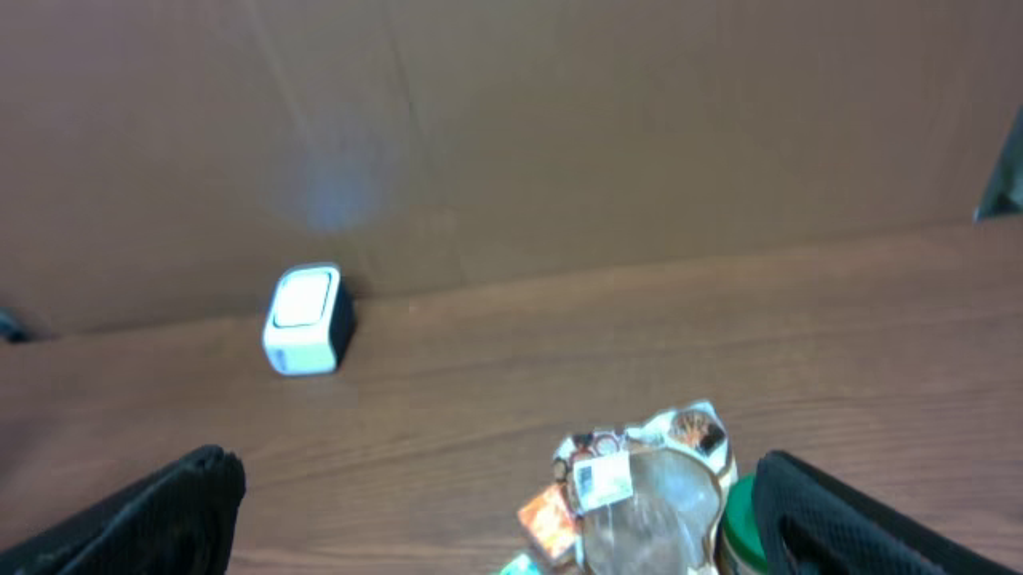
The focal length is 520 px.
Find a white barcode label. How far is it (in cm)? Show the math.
Location: (601, 476)
Edges: (599, 458), (609, 503)
Size in the image = sqrt((609 - 599)^2 + (503 - 458)^2) = 46 px
True size ≈ 3.4 cm
Distance = focal length * true size / size in the image = 520 * 3.4 / 46 = 38.4 cm
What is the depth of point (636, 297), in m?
0.656
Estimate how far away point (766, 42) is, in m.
0.538
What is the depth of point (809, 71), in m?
0.551
